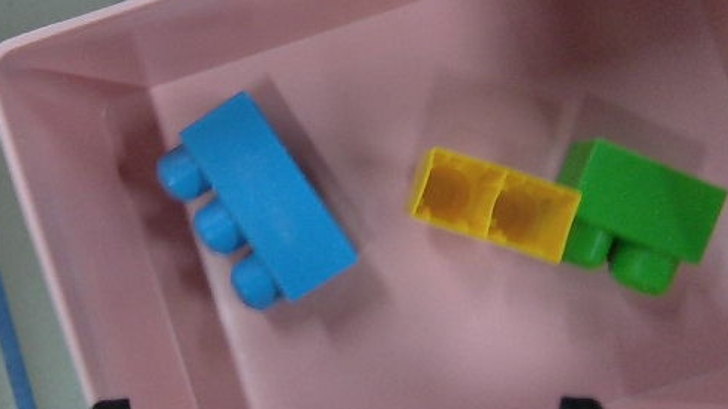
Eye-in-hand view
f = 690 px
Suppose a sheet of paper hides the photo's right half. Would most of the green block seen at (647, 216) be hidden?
yes
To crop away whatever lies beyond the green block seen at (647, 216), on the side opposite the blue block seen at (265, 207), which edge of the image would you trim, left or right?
right
